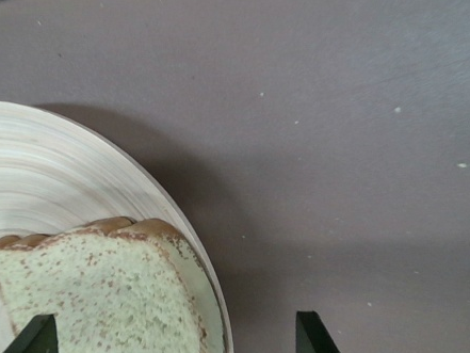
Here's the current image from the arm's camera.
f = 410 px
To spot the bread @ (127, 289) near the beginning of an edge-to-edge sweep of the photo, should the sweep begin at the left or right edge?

Left

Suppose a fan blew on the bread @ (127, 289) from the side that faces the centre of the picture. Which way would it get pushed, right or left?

Left

